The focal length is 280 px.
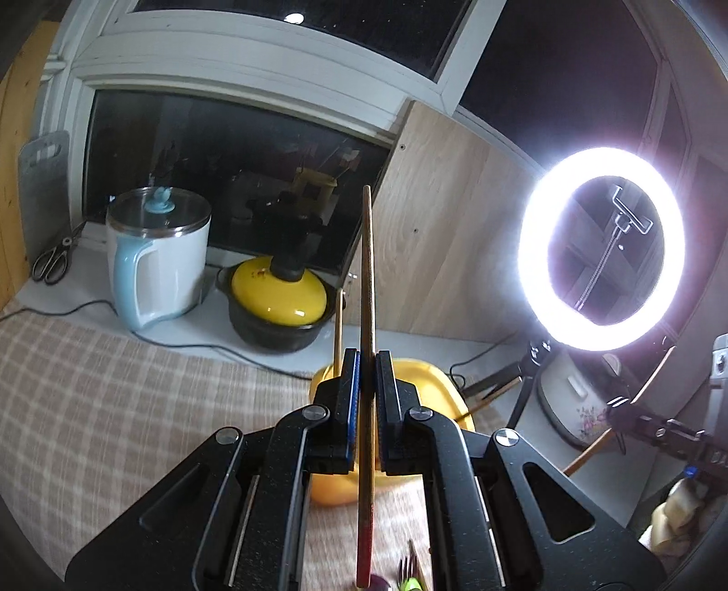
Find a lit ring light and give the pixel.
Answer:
[601,246]

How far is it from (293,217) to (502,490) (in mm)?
536

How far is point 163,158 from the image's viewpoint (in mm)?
379

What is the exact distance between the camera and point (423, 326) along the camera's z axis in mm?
589

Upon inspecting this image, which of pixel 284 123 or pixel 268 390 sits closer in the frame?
pixel 268 390

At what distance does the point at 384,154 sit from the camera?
19.18 inches

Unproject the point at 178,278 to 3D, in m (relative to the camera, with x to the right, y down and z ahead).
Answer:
(-0.256, -0.013, 0.322)

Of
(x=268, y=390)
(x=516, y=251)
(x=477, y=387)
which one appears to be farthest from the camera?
(x=516, y=251)

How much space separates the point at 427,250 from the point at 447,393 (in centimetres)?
29.4

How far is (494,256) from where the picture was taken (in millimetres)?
551

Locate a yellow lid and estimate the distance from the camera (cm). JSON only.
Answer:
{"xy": [278, 305], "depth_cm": 35.2}

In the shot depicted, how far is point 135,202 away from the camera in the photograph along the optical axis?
0.948 feet

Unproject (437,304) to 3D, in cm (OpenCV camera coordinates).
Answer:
(14.9, 3.4, 56.9)

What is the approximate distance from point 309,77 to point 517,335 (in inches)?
31.73

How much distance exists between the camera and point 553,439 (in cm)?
44.3

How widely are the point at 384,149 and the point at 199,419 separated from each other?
522 millimetres

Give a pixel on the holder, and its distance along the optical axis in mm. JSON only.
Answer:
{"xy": [423, 378], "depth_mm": 281}

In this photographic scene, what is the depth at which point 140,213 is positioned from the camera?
0.277m

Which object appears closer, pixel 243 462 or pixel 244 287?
pixel 243 462

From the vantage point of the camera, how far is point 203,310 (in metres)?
0.394
